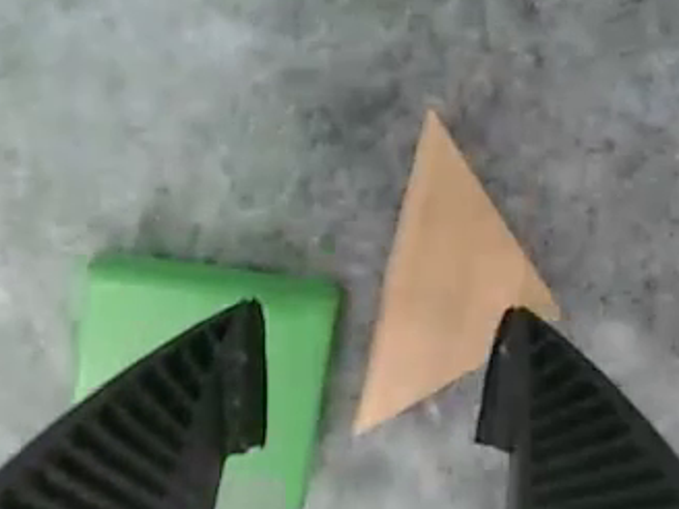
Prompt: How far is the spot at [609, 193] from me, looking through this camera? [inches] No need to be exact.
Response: 6 in

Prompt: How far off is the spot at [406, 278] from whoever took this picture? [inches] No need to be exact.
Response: 6 in

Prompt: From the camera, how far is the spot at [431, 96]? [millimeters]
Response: 138 mm

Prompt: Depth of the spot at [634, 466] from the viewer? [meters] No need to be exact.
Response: 0.10 m

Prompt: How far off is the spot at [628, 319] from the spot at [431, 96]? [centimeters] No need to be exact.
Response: 5 cm

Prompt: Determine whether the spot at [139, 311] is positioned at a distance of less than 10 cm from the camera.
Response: nope

